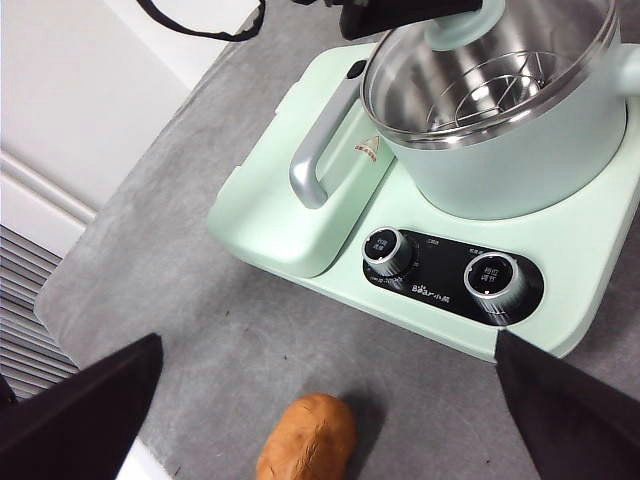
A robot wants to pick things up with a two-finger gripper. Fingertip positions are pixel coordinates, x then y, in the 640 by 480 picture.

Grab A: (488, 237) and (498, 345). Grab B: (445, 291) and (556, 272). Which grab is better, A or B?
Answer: B

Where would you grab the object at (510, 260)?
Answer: [[458, 308], [541, 266]]

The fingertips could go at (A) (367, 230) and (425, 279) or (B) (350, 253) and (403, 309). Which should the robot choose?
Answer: A

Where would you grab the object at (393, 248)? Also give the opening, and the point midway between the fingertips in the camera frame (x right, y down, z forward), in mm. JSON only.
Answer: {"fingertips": [[360, 248], [424, 264]], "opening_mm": 59, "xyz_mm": [47, 13, 338]}

